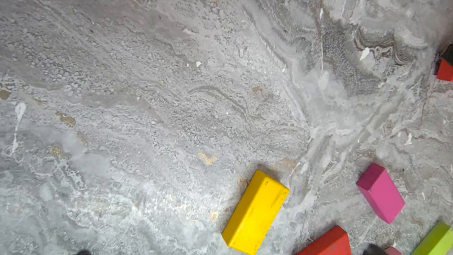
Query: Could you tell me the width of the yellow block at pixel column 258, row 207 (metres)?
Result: 0.032
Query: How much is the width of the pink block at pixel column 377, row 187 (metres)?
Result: 0.033
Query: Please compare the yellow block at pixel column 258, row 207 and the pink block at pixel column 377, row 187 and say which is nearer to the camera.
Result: yellow block
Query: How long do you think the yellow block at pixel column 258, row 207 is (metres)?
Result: 0.059
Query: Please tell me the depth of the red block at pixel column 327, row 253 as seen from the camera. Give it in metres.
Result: 0.264
